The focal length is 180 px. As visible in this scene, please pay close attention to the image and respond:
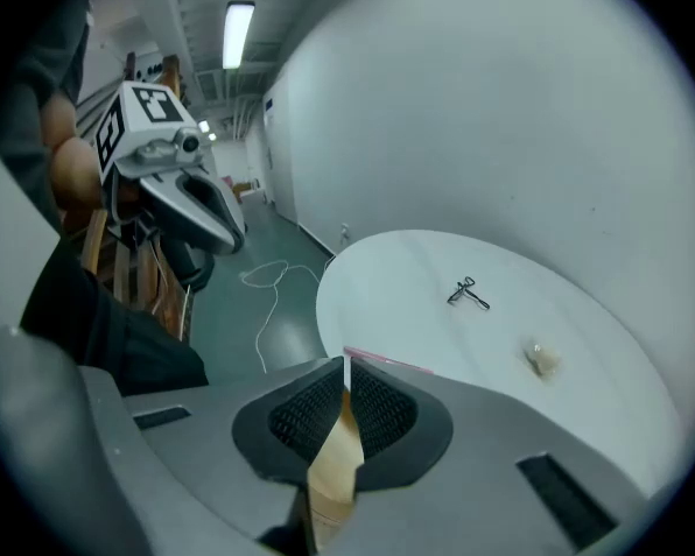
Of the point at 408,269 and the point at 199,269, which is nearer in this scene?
the point at 408,269

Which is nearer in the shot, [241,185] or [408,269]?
[408,269]

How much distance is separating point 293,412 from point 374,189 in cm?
107.1

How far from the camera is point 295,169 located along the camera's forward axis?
183.0 centimetres

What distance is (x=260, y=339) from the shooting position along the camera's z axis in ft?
3.448

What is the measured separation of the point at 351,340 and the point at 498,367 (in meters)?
0.206

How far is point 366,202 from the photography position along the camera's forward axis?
1.053 meters

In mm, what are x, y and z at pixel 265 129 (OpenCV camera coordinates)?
(-1438, -2561, 2342)

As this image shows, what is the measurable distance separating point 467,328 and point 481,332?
0.024 metres

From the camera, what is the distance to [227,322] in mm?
1132

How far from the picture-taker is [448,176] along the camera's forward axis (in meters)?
0.572

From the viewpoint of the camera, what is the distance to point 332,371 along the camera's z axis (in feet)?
0.317

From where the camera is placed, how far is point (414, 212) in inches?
30.86

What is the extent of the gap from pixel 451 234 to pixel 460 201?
20.8 cm

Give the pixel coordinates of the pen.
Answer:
(379,358)

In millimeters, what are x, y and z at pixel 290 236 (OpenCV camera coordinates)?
(-758, -561, 2259)

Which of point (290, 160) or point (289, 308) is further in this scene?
point (290, 160)

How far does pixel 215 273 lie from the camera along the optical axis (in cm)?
157.4
